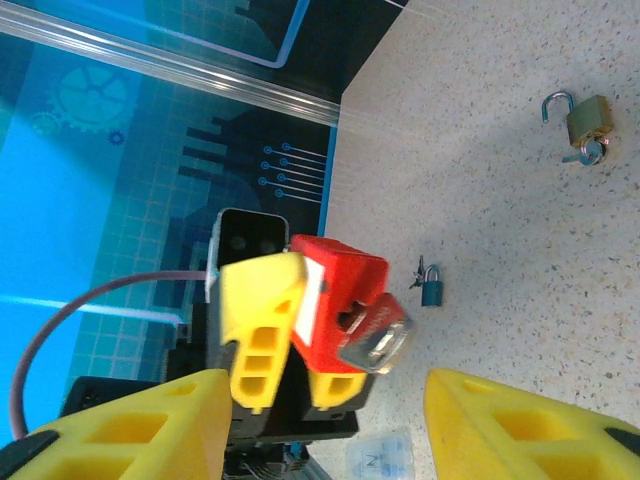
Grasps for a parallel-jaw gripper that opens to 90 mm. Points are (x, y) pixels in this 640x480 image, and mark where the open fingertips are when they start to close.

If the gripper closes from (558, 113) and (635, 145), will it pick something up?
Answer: No

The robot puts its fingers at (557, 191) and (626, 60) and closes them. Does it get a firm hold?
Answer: Yes

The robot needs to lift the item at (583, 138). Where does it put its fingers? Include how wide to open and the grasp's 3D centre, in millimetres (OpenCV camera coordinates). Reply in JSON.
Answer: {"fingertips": [[561, 151], [630, 113]], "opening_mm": 46, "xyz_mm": [177, -72, 253]}

